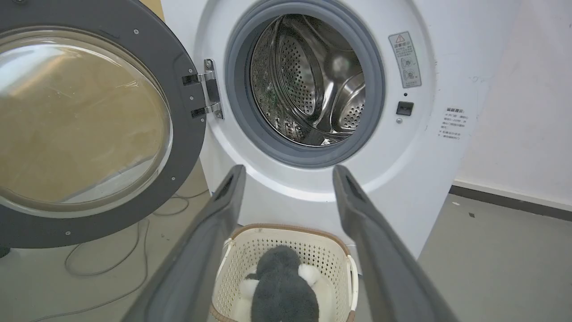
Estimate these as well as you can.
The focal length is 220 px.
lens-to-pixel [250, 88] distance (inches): 21
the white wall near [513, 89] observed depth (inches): 25
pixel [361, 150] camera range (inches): 17
